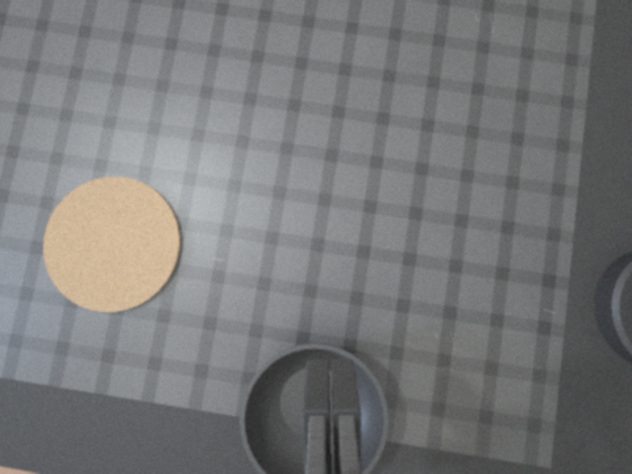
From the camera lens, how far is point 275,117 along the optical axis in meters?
0.293

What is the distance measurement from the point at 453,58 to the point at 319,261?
19.3 centimetres

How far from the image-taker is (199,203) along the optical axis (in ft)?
0.946

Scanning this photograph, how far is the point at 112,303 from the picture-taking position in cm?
27.9

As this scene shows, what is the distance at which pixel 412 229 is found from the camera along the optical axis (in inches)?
11.13

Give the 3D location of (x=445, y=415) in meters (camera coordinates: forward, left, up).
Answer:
(0.270, -0.095, -0.130)

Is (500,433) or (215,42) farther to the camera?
(215,42)

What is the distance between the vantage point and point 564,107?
28.8 centimetres

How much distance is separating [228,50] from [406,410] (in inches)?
12.15

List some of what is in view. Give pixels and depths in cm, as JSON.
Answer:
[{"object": "bowl", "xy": [283, 407], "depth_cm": 27.0}, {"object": "coaster", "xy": [112, 244], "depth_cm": 28.3}]

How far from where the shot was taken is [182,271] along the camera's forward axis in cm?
28.4

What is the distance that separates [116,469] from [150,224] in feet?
0.589

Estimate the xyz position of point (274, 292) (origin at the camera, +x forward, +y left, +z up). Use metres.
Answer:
(0.281, 0.031, -0.042)

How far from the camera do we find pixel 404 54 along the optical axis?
29.5 centimetres

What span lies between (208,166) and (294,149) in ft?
0.223

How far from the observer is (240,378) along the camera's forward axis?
10.87 inches
